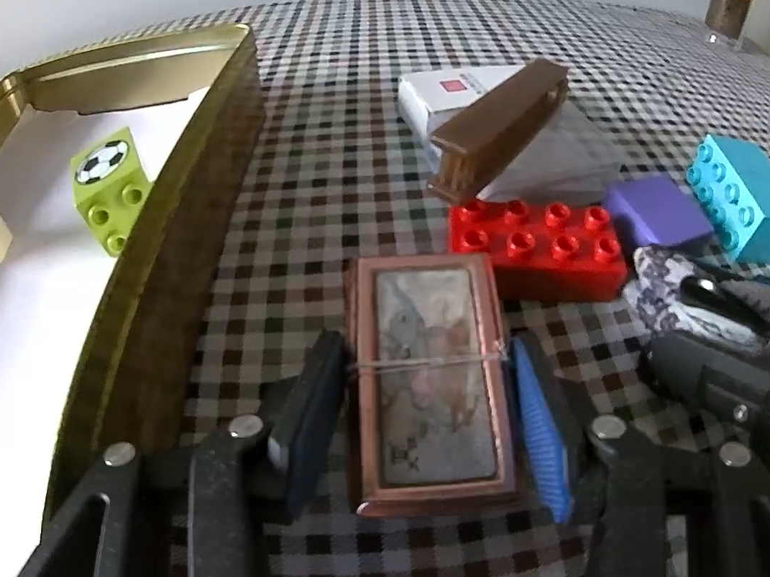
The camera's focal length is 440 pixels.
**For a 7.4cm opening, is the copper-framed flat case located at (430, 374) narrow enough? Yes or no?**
yes

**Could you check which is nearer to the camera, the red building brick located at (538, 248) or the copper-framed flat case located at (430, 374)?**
copper-framed flat case

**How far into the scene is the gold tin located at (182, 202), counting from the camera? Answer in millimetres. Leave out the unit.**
123

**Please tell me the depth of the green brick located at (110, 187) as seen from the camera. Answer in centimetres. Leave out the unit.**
12.9

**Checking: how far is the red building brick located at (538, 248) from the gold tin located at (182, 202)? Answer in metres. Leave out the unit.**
0.117

